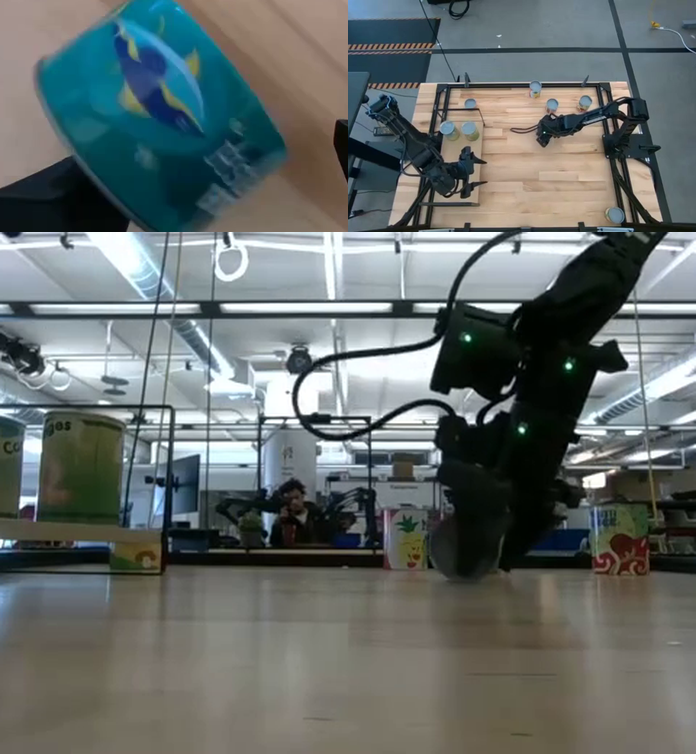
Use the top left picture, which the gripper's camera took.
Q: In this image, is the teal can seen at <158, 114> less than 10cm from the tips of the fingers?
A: Yes
